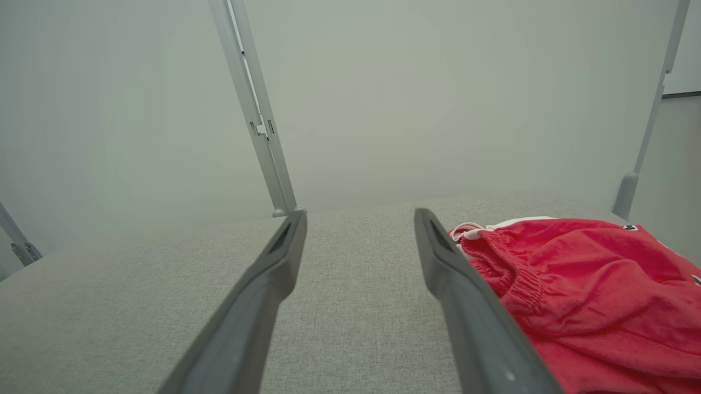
Could you tell me how far apart the surface at <374, 357> and the surface at <450, 130> really are? Round it.
61 cm
Need depth of the surface at <450, 130> from the camera. Round it.
70 cm
Work out how far the surface at <374, 357> is from the camera's viewpoint. Round it.
23 cm
In terms of depth, which comes first from the camera: the surface at <302, 40> or the surface at <320, 259>?
The surface at <320, 259>
